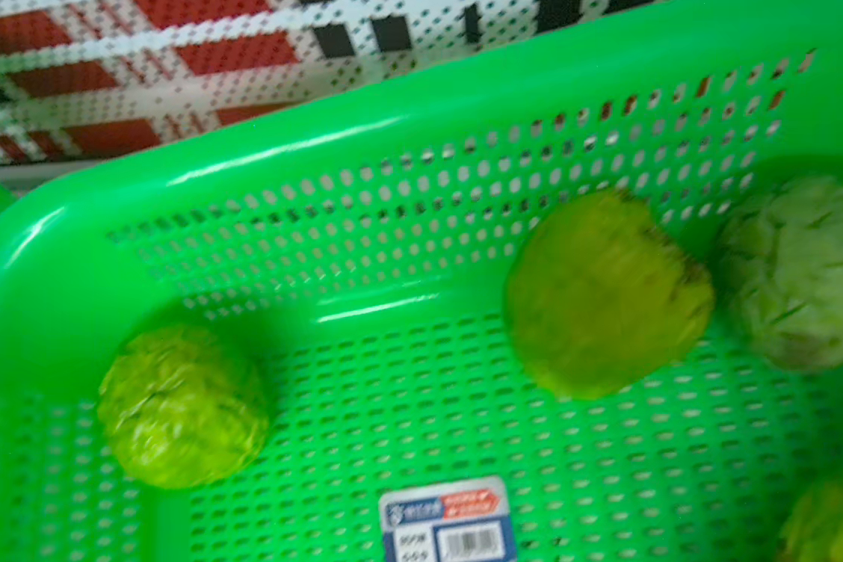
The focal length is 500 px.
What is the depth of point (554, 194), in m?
0.19
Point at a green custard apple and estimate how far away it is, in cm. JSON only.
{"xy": [607, 291], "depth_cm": 16.2}
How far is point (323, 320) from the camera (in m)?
0.25
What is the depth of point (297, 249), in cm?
20.9
